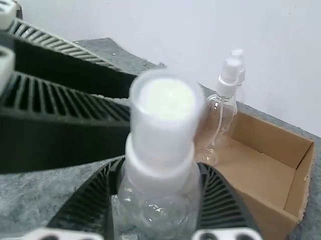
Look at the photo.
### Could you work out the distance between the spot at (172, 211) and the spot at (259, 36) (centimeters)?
It's about 45.9 cm.

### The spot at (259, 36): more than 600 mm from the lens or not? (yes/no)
no

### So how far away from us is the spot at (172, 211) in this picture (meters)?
It's 0.110 m away.

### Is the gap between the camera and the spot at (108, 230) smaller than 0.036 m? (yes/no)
no

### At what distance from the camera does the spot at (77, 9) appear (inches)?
About 32.1 in from the camera.

